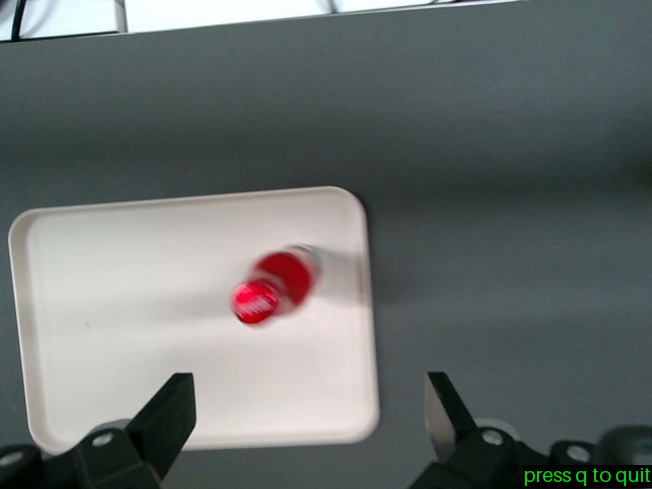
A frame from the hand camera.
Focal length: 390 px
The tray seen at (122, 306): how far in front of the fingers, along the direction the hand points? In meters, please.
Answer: 0.260
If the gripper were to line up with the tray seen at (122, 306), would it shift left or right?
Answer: left
